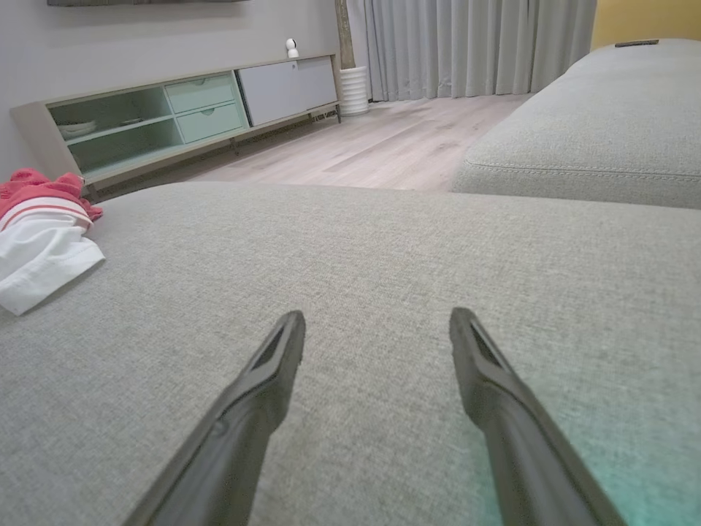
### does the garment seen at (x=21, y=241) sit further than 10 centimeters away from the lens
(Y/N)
Y

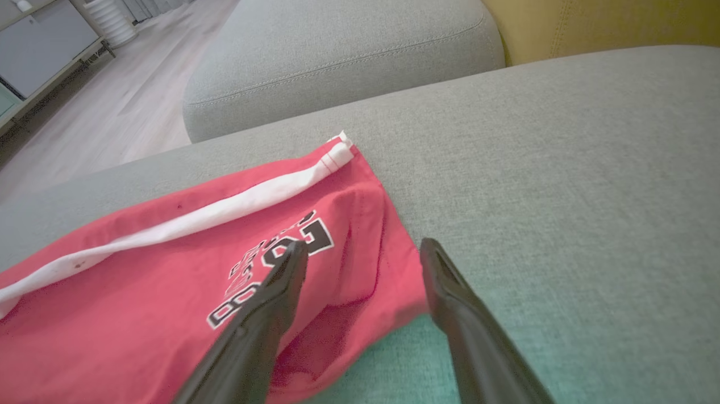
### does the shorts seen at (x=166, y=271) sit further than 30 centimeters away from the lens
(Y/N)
N

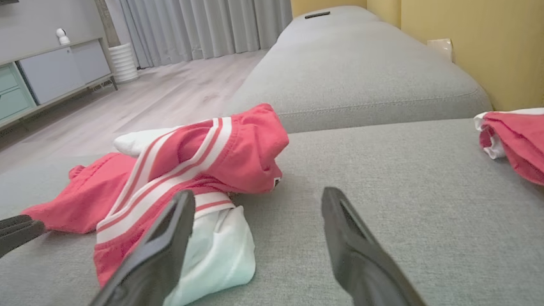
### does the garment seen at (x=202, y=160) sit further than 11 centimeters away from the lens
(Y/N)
Y

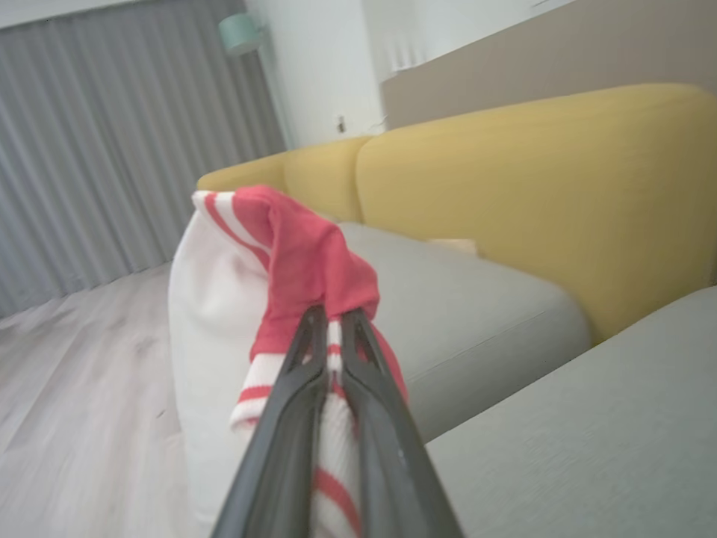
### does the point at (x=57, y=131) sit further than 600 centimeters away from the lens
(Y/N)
N

